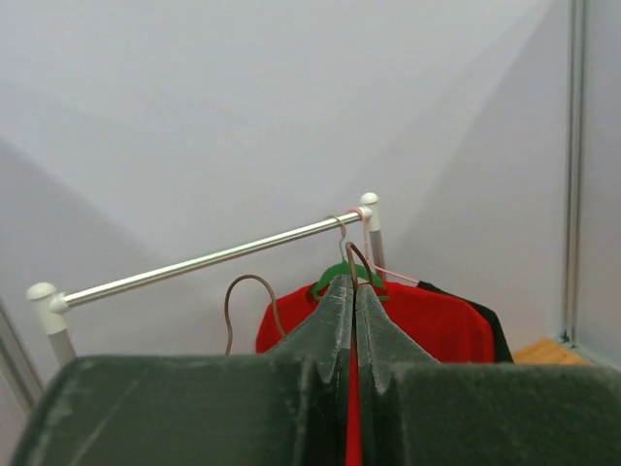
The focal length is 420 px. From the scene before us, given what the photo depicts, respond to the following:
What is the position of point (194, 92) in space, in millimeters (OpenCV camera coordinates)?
(-186, -228, 706)

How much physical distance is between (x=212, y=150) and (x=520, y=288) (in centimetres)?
82.7

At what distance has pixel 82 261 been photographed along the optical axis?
72.4cm

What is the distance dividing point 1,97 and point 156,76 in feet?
0.677

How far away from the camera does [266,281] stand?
82.4 centimetres

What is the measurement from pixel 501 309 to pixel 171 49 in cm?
93.2

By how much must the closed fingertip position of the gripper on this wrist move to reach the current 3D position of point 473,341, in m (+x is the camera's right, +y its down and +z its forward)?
(0.236, 0.148, 0.474)

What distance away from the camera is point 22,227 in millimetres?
685

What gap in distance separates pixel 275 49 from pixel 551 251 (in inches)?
33.25

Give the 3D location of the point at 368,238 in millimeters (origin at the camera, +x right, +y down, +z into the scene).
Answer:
(103, 10, 730)

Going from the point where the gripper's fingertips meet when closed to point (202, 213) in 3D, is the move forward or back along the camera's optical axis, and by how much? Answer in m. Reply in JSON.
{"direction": "forward", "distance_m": 0.610}

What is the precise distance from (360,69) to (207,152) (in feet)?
1.040

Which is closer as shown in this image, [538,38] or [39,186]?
[39,186]

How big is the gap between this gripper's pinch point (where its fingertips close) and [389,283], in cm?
53.0

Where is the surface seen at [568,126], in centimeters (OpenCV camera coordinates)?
(62.3, -25.8, 94.8)

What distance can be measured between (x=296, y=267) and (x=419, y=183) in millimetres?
312

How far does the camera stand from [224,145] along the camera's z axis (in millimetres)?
740

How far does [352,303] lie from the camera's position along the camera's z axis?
0.117 metres

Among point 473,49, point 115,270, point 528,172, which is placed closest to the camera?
point 115,270

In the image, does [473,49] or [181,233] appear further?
[473,49]

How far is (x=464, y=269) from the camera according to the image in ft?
3.178

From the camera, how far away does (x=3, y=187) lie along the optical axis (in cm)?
66.4

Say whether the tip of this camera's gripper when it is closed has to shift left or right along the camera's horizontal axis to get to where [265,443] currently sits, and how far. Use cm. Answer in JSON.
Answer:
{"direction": "left", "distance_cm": 1.9}

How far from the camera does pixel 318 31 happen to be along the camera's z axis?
0.734 m

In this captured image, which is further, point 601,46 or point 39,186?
point 601,46

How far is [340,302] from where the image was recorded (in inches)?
4.62

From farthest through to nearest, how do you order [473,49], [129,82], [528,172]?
1. [528,172]
2. [473,49]
3. [129,82]
